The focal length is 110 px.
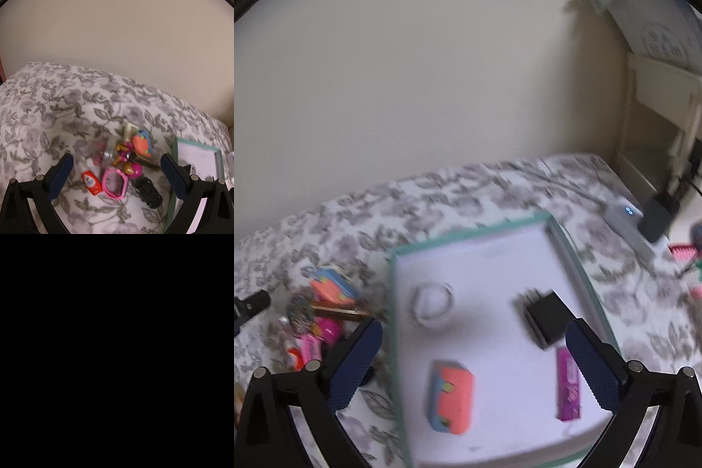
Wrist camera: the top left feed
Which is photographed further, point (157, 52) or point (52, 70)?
point (52, 70)

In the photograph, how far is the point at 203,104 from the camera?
41.4 cm

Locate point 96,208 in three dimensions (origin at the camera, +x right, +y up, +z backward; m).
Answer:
(-0.042, -0.181, -0.160)

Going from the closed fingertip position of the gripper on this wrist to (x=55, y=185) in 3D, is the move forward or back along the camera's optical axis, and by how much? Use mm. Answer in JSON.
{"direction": "back", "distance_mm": 64}

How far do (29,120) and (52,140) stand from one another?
11.6cm

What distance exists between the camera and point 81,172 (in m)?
0.205

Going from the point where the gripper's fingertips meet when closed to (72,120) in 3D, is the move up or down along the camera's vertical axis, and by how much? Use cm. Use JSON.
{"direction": "up", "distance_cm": 3.3}

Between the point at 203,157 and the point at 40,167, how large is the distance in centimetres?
46.7

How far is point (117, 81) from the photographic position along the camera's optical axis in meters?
0.419

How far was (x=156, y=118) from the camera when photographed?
1.084ft

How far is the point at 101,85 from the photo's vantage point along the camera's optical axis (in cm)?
39.3

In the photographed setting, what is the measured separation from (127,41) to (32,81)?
43.9cm

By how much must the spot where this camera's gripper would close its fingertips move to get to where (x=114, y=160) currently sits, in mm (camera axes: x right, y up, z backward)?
(-5, -52, -98)

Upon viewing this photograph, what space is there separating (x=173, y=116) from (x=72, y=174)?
0.356 meters

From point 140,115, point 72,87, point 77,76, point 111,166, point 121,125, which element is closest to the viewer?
point 111,166

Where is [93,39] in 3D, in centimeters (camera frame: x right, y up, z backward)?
(-9.8, 33.3, -38.2)

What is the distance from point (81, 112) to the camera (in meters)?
0.304

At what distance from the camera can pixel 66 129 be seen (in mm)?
262

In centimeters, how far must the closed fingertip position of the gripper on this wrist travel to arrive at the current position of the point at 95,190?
11.0

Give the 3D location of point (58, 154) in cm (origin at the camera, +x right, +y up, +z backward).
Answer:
(-13.4, -8.5, -21.8)

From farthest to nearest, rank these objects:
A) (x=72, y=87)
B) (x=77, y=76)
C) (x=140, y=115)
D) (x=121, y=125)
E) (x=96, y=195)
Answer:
(x=77, y=76), (x=72, y=87), (x=140, y=115), (x=121, y=125), (x=96, y=195)

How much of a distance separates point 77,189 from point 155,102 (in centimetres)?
35.9

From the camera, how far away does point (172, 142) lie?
0.286 meters

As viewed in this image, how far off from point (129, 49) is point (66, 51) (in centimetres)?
31.3

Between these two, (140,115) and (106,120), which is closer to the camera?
(106,120)

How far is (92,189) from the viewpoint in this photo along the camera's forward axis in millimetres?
172

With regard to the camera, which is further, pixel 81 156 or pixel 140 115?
pixel 140 115
